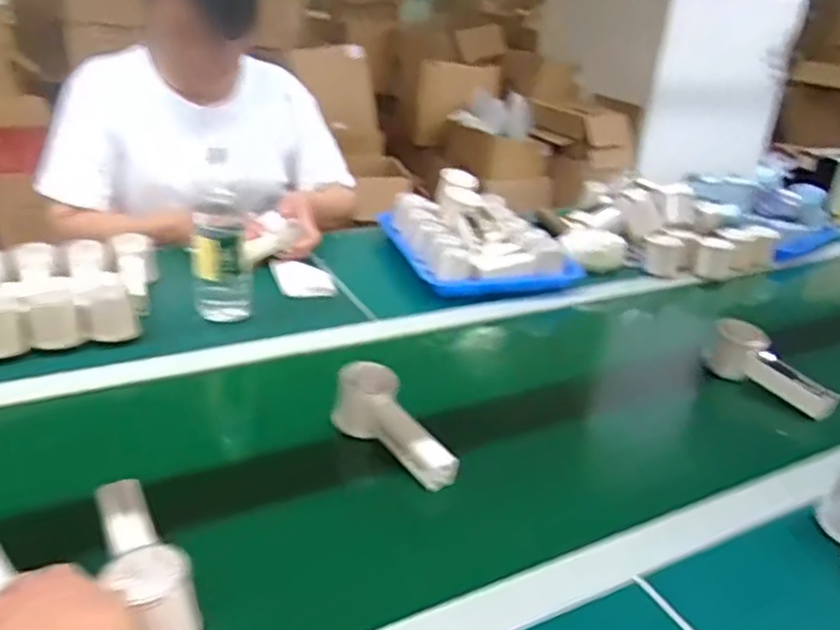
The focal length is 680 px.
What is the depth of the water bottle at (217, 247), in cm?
86.1
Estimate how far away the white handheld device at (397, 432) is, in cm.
65.4
